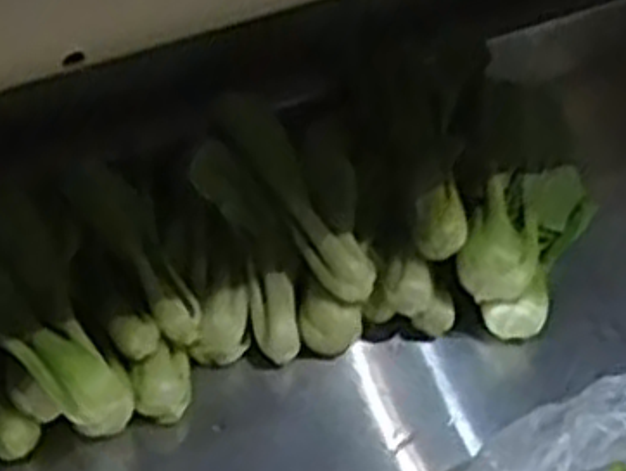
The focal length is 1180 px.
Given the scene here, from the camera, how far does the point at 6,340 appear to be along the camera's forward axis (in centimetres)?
67.6

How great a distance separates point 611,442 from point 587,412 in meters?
0.022

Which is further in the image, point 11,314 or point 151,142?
point 151,142

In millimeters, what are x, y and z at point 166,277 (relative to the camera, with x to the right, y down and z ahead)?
(-92, 27, 739)

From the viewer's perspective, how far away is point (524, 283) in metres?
0.761

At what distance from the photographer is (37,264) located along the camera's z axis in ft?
2.340

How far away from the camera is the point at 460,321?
790 mm

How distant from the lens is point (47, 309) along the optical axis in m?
0.691

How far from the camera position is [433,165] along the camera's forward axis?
0.772 meters

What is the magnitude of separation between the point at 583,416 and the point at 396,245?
7.69 inches

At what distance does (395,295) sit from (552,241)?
128 mm

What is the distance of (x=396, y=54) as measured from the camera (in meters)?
0.804

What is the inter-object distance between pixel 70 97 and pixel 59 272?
0.113m

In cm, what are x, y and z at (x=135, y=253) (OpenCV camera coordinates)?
(-11.2, 1.2, 74.2)

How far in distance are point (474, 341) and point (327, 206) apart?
0.439 ft

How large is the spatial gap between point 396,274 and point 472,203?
0.073 m

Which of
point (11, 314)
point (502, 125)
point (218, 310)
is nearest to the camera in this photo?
point (11, 314)

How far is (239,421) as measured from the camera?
753mm

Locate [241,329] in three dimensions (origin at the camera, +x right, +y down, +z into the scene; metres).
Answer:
(-0.046, 0.060, 0.754)

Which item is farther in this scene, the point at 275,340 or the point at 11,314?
the point at 275,340

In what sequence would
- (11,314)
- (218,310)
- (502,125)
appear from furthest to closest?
(502,125)
(218,310)
(11,314)

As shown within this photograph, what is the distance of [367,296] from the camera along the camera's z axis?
0.752 metres
